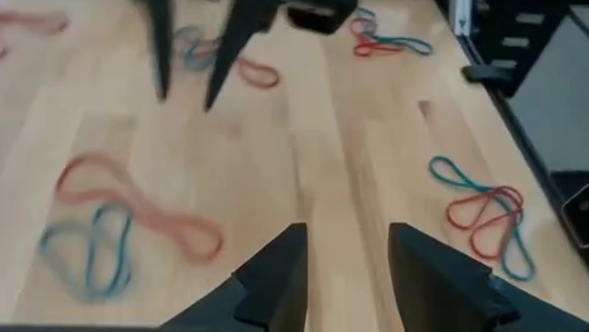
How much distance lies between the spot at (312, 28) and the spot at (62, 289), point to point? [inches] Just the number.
9.7
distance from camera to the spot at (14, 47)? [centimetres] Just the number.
43.0
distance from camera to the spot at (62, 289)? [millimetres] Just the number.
270
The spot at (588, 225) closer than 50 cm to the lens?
Yes
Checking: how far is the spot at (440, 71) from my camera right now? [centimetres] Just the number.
47.8
